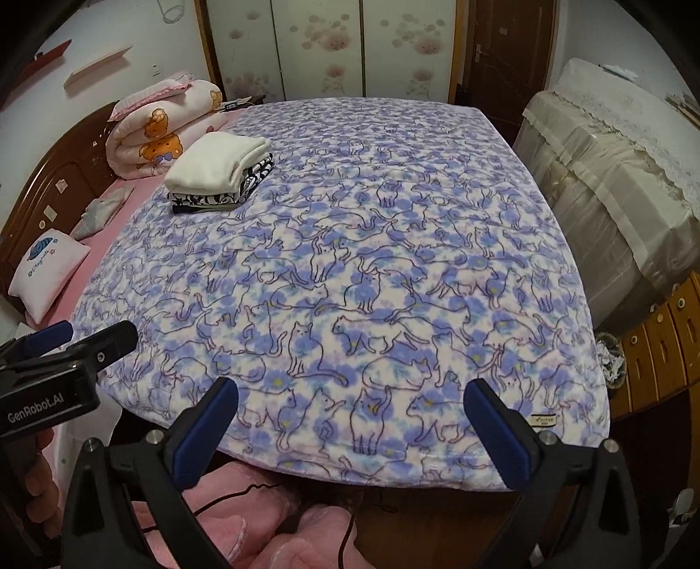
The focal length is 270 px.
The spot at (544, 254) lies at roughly 54.0 cm from the camera.
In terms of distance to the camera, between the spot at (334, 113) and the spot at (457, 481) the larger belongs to the spot at (334, 113).
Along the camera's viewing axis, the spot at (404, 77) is 157.6 cm out.
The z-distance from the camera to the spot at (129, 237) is 67.7 cm.
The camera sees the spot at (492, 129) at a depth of 96.5 cm.
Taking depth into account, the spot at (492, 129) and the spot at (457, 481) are 138.5 cm apart.
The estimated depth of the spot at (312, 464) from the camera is 36.7 cm.
